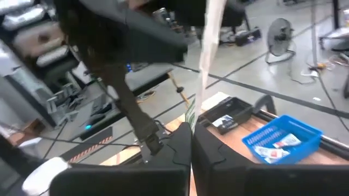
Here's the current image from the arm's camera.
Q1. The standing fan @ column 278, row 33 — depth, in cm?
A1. 260.3 cm

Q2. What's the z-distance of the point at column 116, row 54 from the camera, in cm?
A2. 12.2 cm

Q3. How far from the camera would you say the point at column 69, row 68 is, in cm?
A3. 13.9 cm

